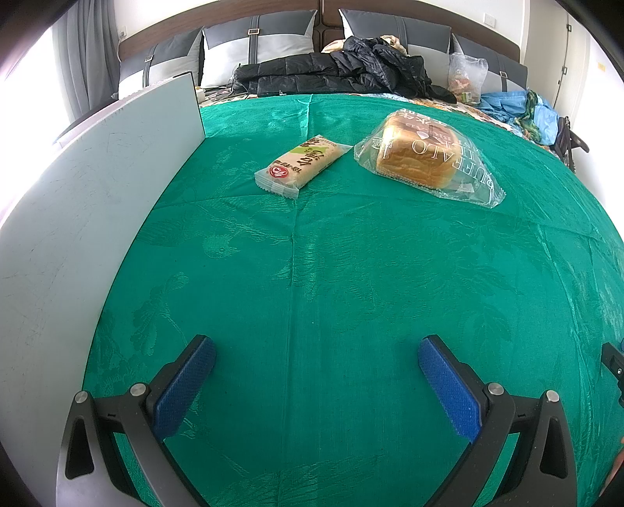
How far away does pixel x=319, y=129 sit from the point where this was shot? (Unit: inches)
Approximately 10.2 in.
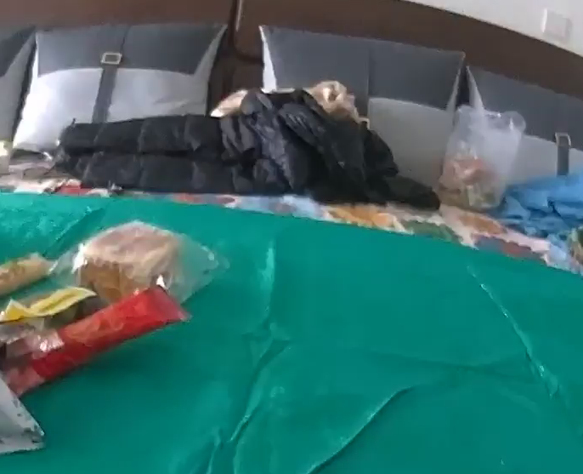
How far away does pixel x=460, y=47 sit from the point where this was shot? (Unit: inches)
Approximately 60.2 in.
